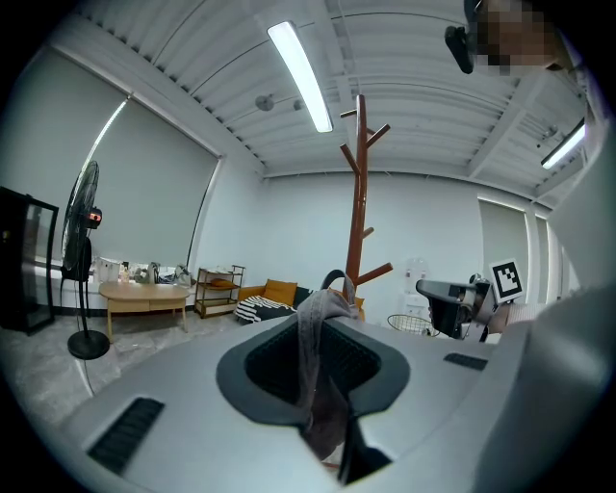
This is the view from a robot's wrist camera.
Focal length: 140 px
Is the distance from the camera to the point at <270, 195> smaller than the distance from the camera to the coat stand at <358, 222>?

no

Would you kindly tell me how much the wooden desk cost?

I'm sorry, but I can't tell the desk's price from the photo.

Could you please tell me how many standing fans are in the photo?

There is one standing fan.

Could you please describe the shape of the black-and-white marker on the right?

It is square.

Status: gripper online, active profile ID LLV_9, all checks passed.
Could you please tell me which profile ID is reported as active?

The active profile ID is LLV_9.

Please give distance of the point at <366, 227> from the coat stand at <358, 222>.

1.87 m

